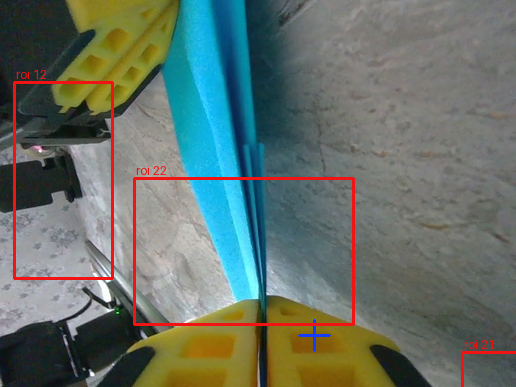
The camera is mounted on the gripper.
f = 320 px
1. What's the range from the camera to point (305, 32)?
Around 8.4 cm
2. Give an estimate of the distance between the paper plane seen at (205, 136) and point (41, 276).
Around 65.8 cm
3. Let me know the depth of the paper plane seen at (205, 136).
Around 13.5 cm
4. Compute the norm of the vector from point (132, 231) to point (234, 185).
Around 21.4 cm
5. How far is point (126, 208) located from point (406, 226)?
Around 26.8 cm
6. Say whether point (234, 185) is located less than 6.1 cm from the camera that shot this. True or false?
False
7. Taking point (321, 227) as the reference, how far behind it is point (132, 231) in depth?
Around 19.9 cm
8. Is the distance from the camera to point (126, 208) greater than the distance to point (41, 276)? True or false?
False
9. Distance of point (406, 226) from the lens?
Around 7.7 cm
